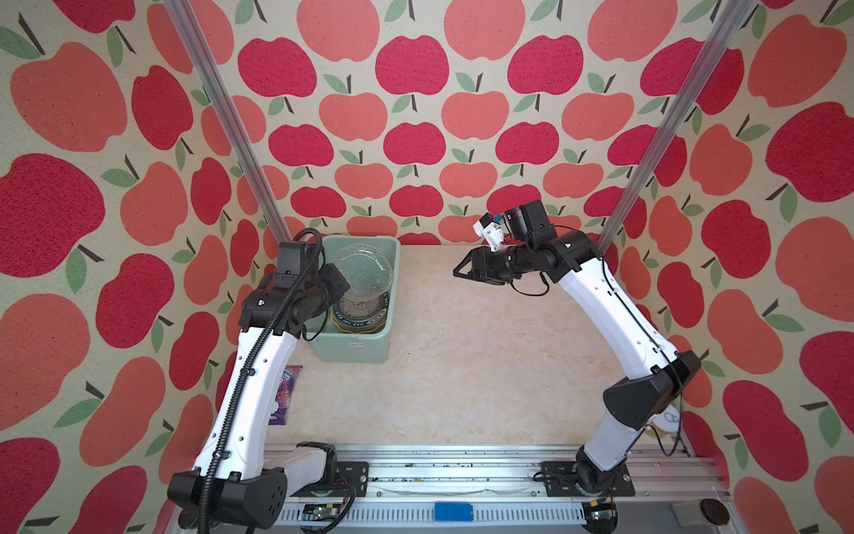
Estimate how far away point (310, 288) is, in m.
0.551
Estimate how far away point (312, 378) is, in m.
0.916
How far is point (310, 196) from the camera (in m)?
1.100
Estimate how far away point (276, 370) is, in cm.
44.1
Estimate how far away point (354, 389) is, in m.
0.901
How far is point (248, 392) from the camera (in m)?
0.411
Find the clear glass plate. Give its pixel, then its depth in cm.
(424, 297), 109.5 cm
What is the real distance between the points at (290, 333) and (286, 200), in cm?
78.7
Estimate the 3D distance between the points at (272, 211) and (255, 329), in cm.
78.4
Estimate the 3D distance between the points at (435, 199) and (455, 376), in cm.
58.2
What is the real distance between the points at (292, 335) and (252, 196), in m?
0.769
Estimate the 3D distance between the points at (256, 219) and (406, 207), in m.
0.497
